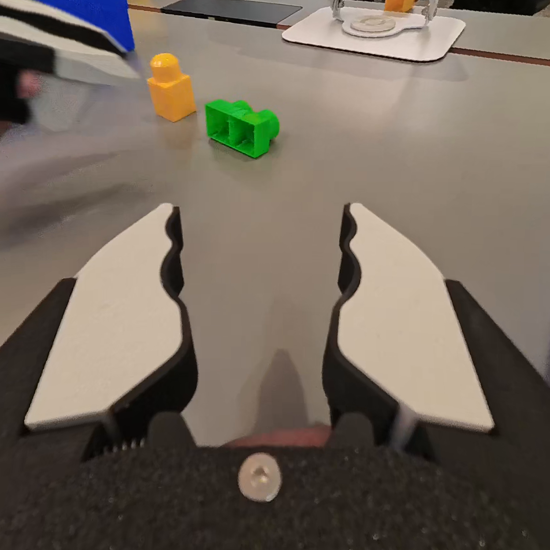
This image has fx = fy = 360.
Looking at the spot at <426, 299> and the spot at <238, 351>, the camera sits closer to the spot at <426, 299>.
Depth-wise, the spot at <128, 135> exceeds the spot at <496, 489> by 28.1 centimeters.
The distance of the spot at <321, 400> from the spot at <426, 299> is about 11.2 centimeters.
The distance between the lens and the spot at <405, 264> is 9.7 centimeters.
